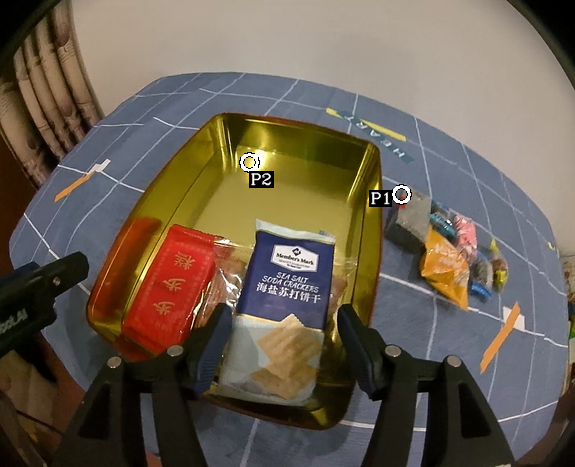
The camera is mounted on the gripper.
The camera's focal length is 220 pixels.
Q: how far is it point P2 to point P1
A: 16.3 cm.
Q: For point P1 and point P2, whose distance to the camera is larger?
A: Point P2.
